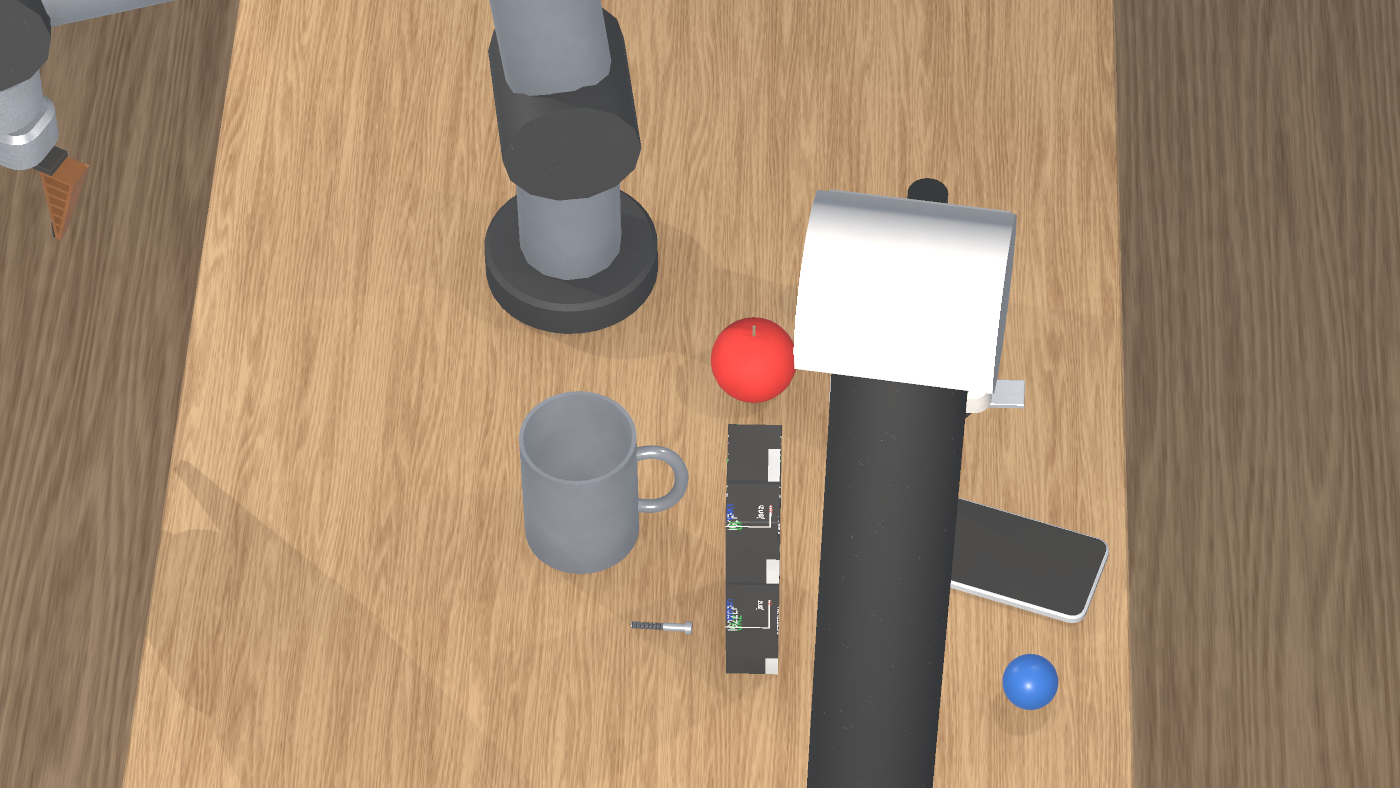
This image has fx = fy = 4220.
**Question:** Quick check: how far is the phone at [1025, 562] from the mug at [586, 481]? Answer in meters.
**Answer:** 0.33 m

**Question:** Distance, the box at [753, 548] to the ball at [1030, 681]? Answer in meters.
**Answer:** 0.23 m

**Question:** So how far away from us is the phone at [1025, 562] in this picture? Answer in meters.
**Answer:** 3.07 m

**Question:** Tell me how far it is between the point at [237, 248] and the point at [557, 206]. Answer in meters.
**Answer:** 0.29 m

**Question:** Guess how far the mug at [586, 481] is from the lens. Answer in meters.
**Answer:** 3.00 m

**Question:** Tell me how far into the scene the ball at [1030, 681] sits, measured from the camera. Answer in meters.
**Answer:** 2.97 m

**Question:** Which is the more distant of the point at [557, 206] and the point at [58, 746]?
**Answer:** the point at [58, 746]

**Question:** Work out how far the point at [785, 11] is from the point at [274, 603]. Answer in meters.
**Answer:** 0.70 m

